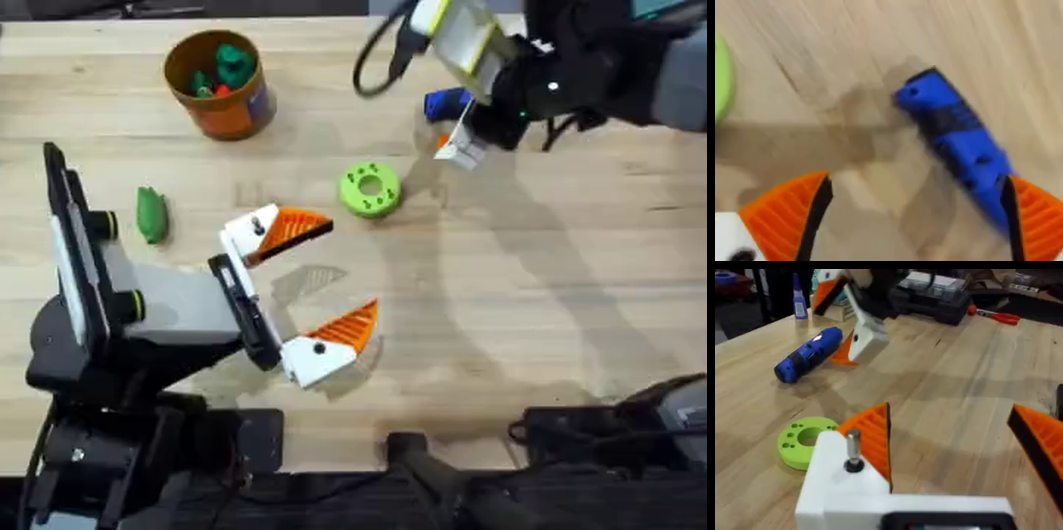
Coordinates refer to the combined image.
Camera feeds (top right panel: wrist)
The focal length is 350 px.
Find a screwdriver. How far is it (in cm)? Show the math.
Location: (956, 143)
Endpoints: (945, 165), (988, 131)
Size in pixels = √((988 − 945)² + (165 − 131)²) = 55 px
Real size ≈ 4.6 cm
Distance = focal length × real size / size in pixels = 350 × 4.6 / 55 = 29.3 cm
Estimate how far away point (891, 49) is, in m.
0.296
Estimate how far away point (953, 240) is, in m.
0.333
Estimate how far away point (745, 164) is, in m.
0.253
